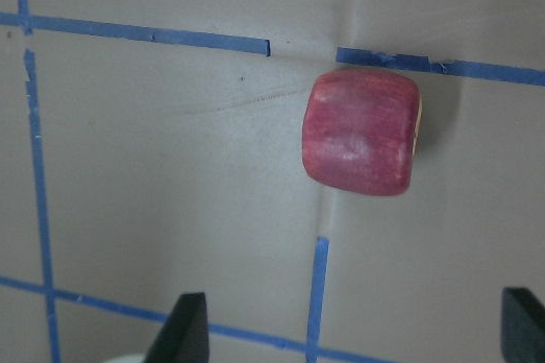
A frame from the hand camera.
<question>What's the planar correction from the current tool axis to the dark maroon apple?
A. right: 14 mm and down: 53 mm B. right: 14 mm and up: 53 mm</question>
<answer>B</answer>
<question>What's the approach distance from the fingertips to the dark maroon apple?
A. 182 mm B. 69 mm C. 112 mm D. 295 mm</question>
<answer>C</answer>
